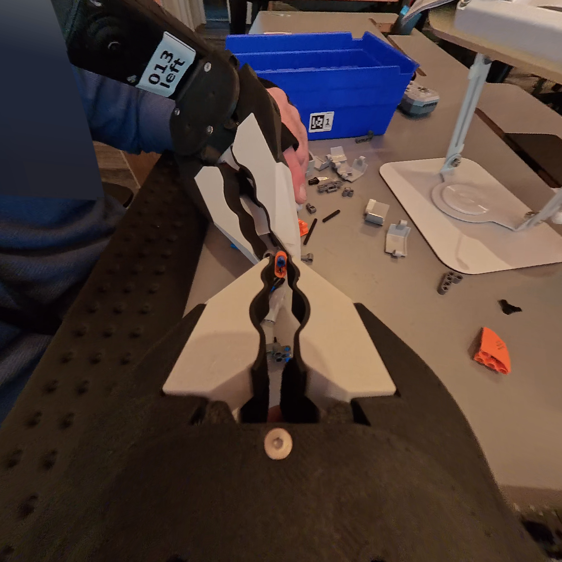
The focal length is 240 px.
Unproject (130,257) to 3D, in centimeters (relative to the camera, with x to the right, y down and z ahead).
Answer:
(-15.6, -2.5, 24.6)

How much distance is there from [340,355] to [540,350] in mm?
265

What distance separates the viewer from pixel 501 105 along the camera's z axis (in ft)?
1.735

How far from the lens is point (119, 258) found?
9.63 inches

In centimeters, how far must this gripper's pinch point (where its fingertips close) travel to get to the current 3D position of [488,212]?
32.6

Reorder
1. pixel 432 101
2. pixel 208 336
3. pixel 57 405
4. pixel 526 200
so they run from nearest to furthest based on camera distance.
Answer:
pixel 208 336 < pixel 57 405 < pixel 526 200 < pixel 432 101

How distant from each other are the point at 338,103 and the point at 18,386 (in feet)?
1.751

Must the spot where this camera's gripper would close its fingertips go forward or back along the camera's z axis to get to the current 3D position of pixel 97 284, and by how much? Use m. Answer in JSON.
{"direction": "forward", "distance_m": 0.074}

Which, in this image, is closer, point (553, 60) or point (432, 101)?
point (553, 60)

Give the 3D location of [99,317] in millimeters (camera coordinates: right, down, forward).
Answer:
(-160, 32, 208)

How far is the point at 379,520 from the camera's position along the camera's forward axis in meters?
0.040

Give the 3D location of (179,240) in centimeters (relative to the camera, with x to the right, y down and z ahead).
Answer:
(-11.3, -4.5, 26.1)

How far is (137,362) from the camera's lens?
0.188 metres

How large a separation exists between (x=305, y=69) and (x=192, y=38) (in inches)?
17.38

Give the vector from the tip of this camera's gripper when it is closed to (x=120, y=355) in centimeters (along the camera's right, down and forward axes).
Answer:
(-12.9, 7.5, 3.7)

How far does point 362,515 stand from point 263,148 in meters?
0.171

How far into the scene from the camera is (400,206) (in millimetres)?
330

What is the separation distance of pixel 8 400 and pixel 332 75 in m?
0.537

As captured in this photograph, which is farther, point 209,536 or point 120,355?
point 120,355

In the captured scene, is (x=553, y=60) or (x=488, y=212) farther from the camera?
(x=488, y=212)

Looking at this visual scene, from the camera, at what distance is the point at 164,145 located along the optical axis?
34.3 centimetres

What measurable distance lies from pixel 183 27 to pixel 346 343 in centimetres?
21.9

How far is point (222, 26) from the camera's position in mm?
4078

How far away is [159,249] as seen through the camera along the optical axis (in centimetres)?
25.2

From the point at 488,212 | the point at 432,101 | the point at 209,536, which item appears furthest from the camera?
the point at 432,101

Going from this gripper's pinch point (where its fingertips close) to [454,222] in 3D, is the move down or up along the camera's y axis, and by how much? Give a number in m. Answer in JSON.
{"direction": "up", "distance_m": 0.061}

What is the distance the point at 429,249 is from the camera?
285 millimetres
